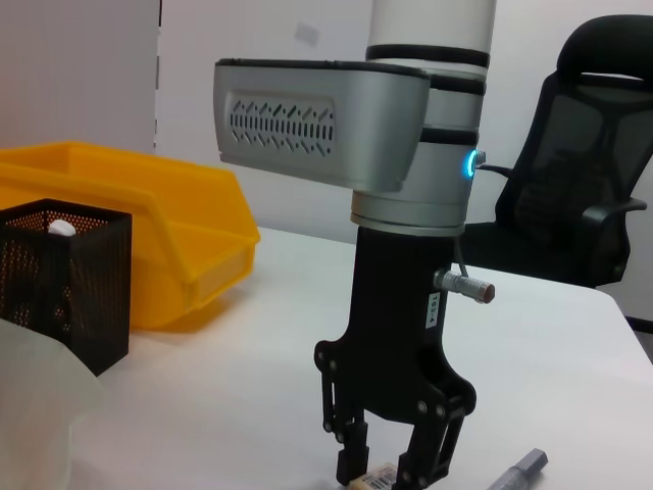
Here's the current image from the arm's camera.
Given 0.3 metres, is the spot at <146, 130> nearer the camera than that? Answer yes or no.

No.

Of the spot at <20, 418> and the spot at <609, 46>, which has the smaller depth? Tell me briefly.

The nearer one is the spot at <20, 418>.

Quick check: how far is the spot at <437, 291> from the spot at <609, 46> in meters? Tell me briefly.

The distance is about 1.987 metres.

Range to the spot at <611, 27> in meters? Tell me briefly.

Estimated at 1.945 metres.

Using depth, how far is the spot at <595, 449> from the spot at <611, 27> in meters? Tell me briefly.

approx 1.874 metres

Does the spot at <595, 449> lie farther from the camera than the spot at <437, 291>? Answer yes or no.

Yes.

